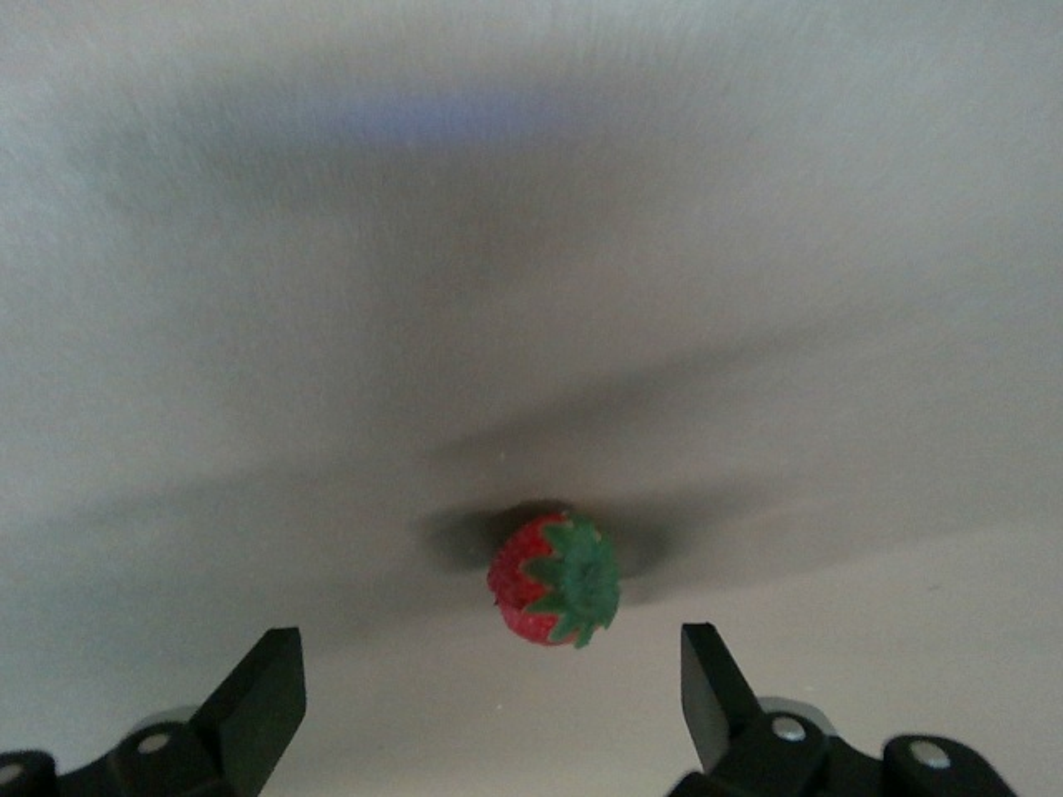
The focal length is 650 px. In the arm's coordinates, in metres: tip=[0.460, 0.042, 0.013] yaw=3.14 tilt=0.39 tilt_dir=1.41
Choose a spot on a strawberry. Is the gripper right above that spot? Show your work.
Strawberry: at (552, 576)
Where the gripper would land: (502, 571)
Error right in the image ≈ 0.015 m
Error up in the image ≈ 0.020 m
Image right, in the arm's axes = (cos(yaw), sin(yaw)) = (cos(3.14), sin(3.14)) = (-1.000, 0.002)
Image up, in the arm's axes = (-sin(yaw), cos(yaw)) = (-0.002, -1.000)
Move = error right × image right + error up × image up = 0.015 × (-1.000, 0.002) + 0.020 × (-0.002, -1.000) = (-0.015, -0.020) m
Goal = tip + move = (0.460, 0.042) + (-0.015, -0.020) = (0.445, 0.022) m
Distance to move = √((-0.015)² + (-0.020)²) = 0.025 m
Lined up (within 0.02 m)? 0.025 ≥ 0.02, so no
